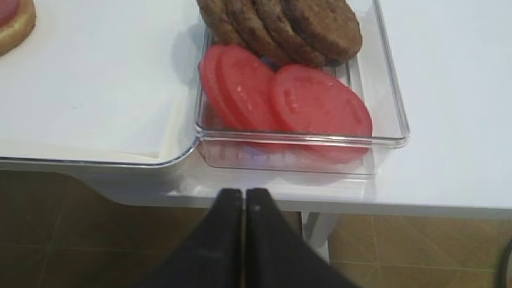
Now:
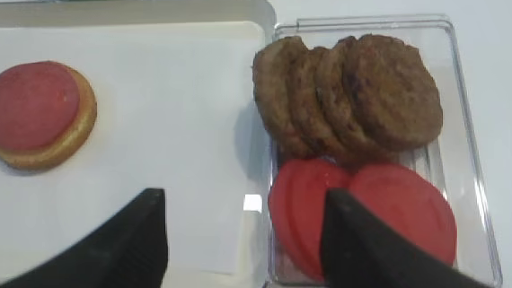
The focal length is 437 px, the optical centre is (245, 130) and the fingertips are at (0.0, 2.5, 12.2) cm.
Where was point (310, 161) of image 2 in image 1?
[241, 49]
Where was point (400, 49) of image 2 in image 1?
out of view
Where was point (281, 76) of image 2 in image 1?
out of view
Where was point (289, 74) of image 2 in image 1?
out of view
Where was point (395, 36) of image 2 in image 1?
out of view
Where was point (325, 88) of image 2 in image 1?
out of view
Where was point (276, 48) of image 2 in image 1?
out of view
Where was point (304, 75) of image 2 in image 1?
out of view
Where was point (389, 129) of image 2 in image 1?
[313, 23]
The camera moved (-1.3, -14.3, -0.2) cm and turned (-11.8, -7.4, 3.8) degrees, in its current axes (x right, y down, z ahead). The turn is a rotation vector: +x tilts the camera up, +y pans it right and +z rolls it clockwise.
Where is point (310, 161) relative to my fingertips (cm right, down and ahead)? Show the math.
Match in image 1: (241, 49)
Lens distortion: small
With the camera's turn undone = (241, 49) rotated by (11.8, 7.4, -3.8) degrees = (290, -52)
Parallax in y = -52 - 161 = -213 px
Pixels from centre = -52 - 130 = -182 px
Depth = (focal length * move down - pixels from centre * move ahead) / parallax = (437 * (-14.3) - (-182) * (-0.2)) / (-213) = (-6249.1 - 36.4) / (-213) = -6285.5 / (-213) = 29.5 cm
Right of the camera = (x - centre x) * depth / focal length = (310 - 245) * 29.5 / 437 = 4.4 cm
Down from the camera = (y - centre y) * depth / focal length = (161 - 130) * 29.5 / 437 = 2.1 cm
From the fingertips = (right, down, depth) - fingertips = (4.4, 2.1, 29.5) - (0.0, 2.5, 12.2) = (4.4, -0.4, 17.3) cm
Would closing now pinch that exact spot? no
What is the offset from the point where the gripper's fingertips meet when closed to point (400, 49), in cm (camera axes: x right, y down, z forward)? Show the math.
Match in image 1: out of view, so can't triangulate
Depth ~ 32.7 cm
Right of the camera ~ 11.4 cm
Down from the camera ~ -6.0 cm
From the fingertips = (right, down, depth) - fingertips = (11.4, -6.0, 32.7) - (0.0, 2.5, 12.2) = (11.4, -8.5, 20.5) cm
Would closing now pinch that exact spot? no
